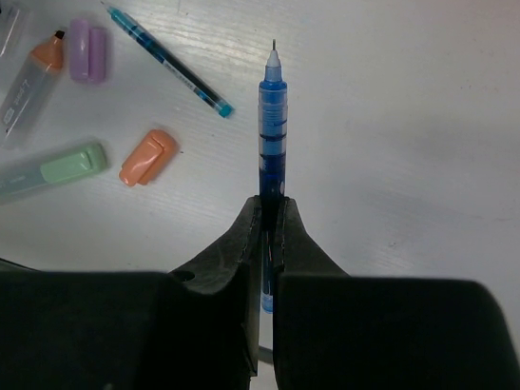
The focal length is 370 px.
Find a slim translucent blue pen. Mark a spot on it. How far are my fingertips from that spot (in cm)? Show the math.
Where the fingertips would meet: at (272, 207), depth ≈ 14.9 cm
Slim translucent blue pen: at (121, 18), depth ≈ 26.8 cm
Ahead = object depth - fingertip depth = 26.8 - 14.9 = 11.9 cm
Right of the fingertips ≈ -11.4 cm
Down from the fingertips ≈ -12.1 cm
Total distance = √(ahead² + right² + down²) = √(11.9² + (-11.4)² + (-12.1)²) = 20.4 cm
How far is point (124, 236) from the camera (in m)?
0.301
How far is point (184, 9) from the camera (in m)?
0.268
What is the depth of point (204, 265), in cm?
8.1
